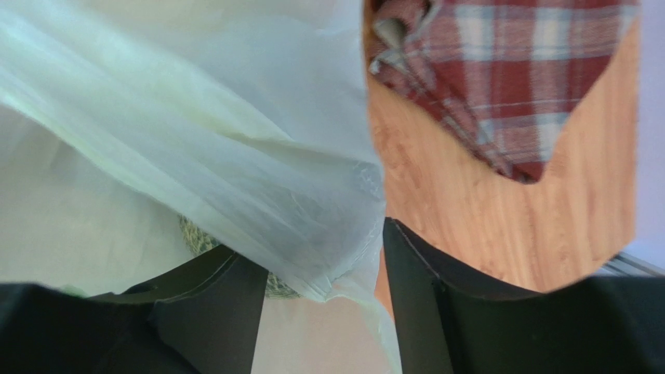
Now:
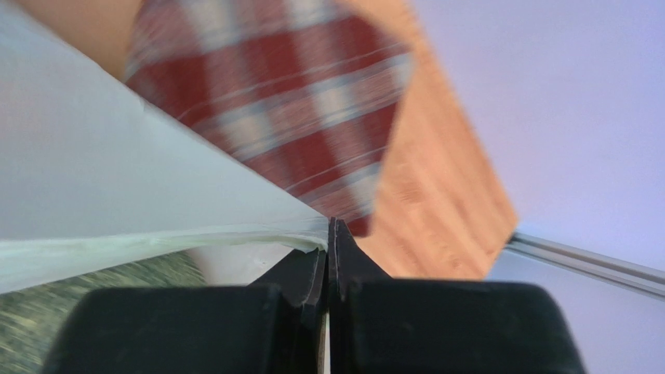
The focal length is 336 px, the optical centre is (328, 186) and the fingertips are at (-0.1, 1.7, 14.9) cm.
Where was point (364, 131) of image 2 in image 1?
[565, 77]
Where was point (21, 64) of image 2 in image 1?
out of view
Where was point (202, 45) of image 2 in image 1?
out of view
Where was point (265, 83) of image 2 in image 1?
out of view
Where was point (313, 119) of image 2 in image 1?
[526, 45]
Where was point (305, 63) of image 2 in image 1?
out of view
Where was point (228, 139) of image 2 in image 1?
[457, 33]
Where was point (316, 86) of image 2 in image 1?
[542, 12]
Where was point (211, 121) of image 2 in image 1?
[449, 9]
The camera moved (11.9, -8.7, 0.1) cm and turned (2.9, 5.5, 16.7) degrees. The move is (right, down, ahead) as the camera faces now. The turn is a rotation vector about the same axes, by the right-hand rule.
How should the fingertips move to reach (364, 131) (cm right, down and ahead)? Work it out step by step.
Same point in image 1: (565, 77)
Lens distortion: small
Without the rotation = (565, 77) rotated by (-2.9, -5.5, -16.7) degrees = (481, 47)
Parallax in x = 481 - 364 = 117 px
Pixels from centre = 481 - 328 = 153 px
Depth = (focal length * move right - pixels from centre * move ahead) / parallax = (336 * 11.9 - 153 * 0.1) / 117 = (3998.4 - 15.3) / 117 = 3983.1 / 117 = 34.0 cm
Right of the camera = (x - centre x) * depth / focal length = (364 - 328) * 34.0 / 336 = 3.6 cm
Down from the camera = (y - centre y) * depth / focal length = (131 - 186) * 34.0 / 336 = -5.6 cm
Offset = (right, down, depth) - fingertips = (3.6, -5.6, 34.0) - (-0.1, 1.7, 14.9) = (3.7, -7.3, 19.1) cm
Between the fingers? no
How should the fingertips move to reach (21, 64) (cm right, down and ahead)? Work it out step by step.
Same point in image 1: out of view, so can't triangulate
Depth by eye ≈ 19.8 cm
Right of the camera ≈ -18.3 cm
Down from the camera ≈ -7.3 cm
Offset = (right, down, depth) - fingertips = (-18.3, -7.3, 19.8) - (-0.1, 1.7, 14.9) = (-18.2, -9.0, 4.9) cm
Between the fingers? no
